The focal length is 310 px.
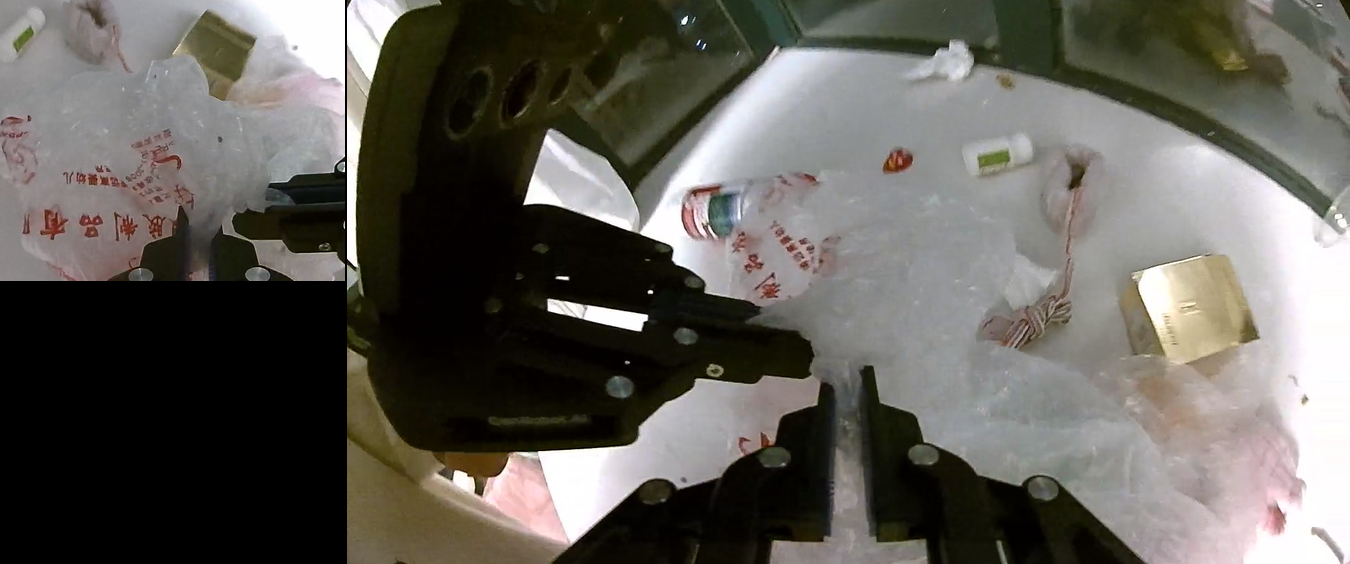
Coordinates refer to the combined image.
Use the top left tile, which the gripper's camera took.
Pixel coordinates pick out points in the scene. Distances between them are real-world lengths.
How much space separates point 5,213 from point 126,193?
0.581ft

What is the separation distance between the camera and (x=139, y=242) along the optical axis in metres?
0.123

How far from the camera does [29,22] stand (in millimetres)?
291

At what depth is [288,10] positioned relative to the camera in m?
0.474

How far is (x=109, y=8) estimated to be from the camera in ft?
1.003

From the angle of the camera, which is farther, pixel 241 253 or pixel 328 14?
pixel 328 14

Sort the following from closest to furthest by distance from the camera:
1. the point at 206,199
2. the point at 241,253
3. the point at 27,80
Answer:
the point at 241,253, the point at 206,199, the point at 27,80

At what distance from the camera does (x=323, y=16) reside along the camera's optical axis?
505mm

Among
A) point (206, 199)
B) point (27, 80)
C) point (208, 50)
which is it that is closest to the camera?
point (206, 199)

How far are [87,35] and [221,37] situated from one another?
151mm

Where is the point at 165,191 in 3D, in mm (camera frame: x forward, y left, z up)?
(123, 3, -20)

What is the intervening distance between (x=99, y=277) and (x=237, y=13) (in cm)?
40.9

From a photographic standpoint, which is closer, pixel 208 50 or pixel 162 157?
pixel 162 157

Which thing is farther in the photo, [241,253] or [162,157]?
[162,157]

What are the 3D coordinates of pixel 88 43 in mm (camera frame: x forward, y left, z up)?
(299, 86, 98)

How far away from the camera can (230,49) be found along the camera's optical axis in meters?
0.342

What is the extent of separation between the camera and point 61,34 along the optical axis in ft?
1.075

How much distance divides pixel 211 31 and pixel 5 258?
318 millimetres

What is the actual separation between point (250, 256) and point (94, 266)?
0.222 feet

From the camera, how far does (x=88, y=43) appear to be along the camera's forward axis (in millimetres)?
299

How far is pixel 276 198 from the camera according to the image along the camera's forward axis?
0.424ft

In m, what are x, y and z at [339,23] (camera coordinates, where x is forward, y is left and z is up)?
(0.516, -0.320, 0.228)

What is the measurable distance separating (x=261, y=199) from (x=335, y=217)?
3.3 centimetres
